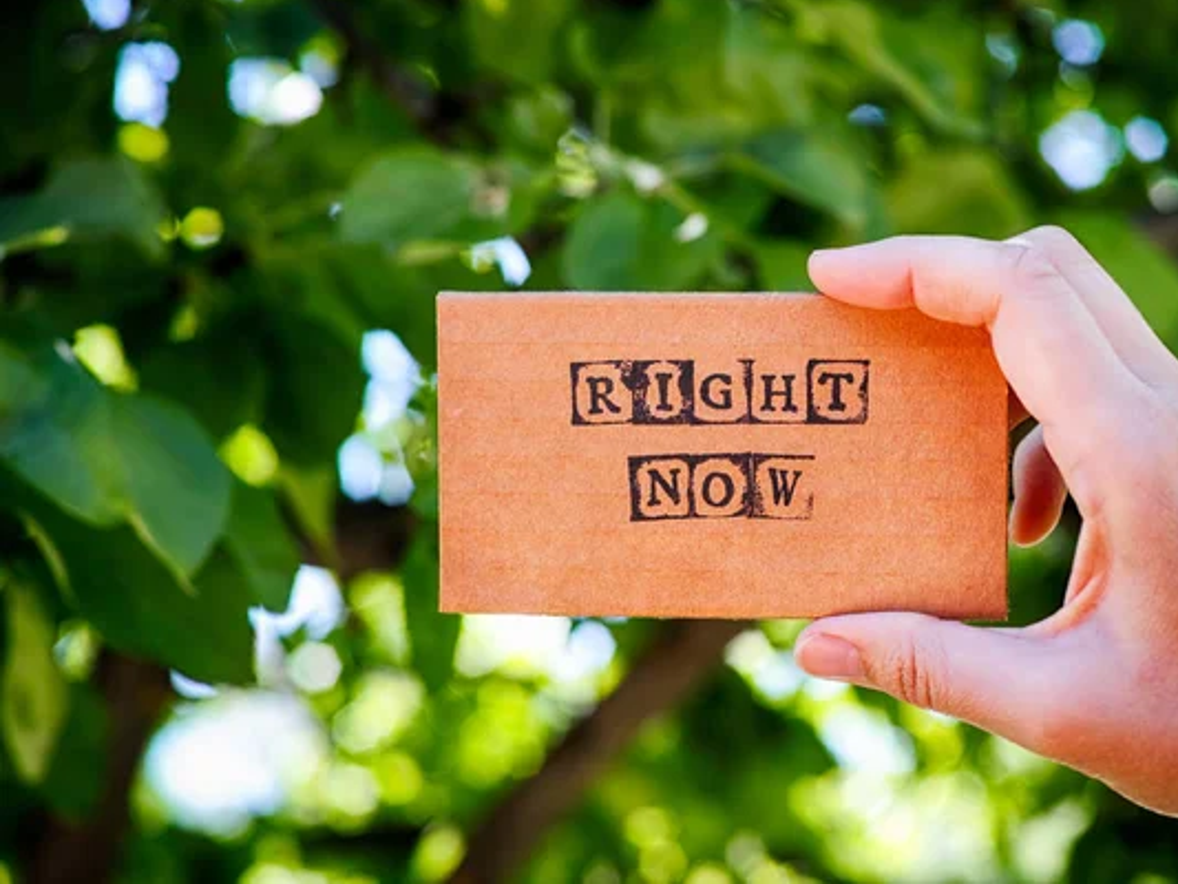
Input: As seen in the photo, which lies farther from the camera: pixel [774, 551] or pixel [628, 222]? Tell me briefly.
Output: Farther: pixel [628, 222]
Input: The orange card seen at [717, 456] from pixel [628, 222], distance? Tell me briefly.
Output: Roughly 75 millimetres.
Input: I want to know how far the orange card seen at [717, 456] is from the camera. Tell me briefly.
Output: Close to 362 millimetres.
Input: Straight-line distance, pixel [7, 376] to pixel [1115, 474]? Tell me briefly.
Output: It comes to 178 millimetres.
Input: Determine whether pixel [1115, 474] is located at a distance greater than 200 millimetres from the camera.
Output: yes
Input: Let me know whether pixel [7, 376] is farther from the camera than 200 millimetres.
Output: yes
